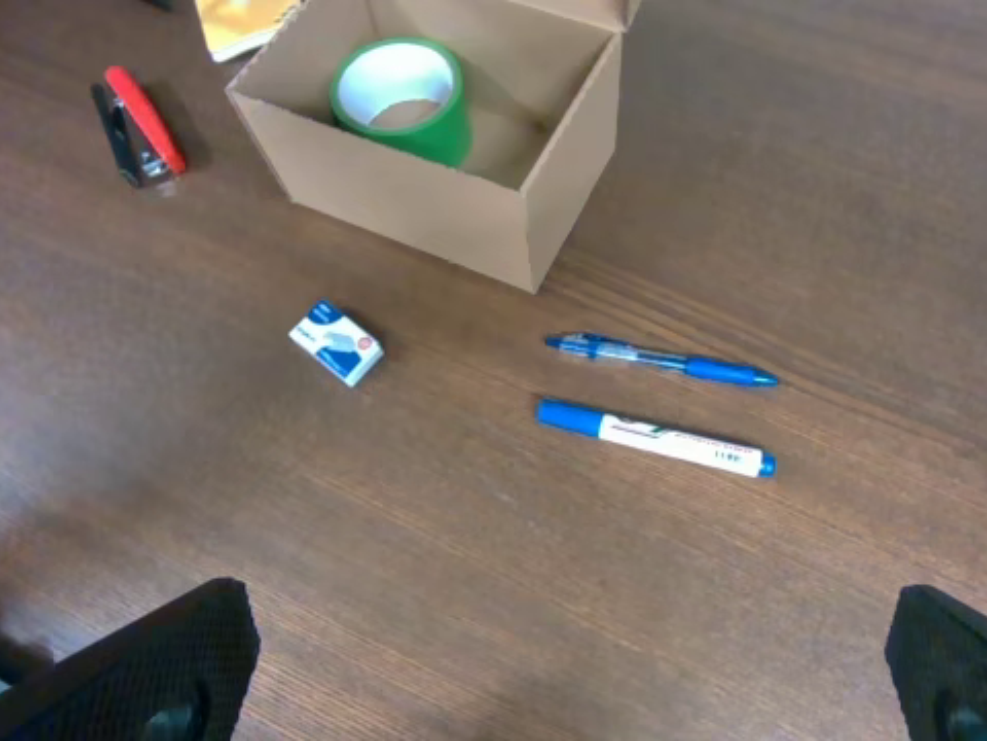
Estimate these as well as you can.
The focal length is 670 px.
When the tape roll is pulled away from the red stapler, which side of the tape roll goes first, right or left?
right

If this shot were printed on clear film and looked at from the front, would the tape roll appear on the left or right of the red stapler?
right

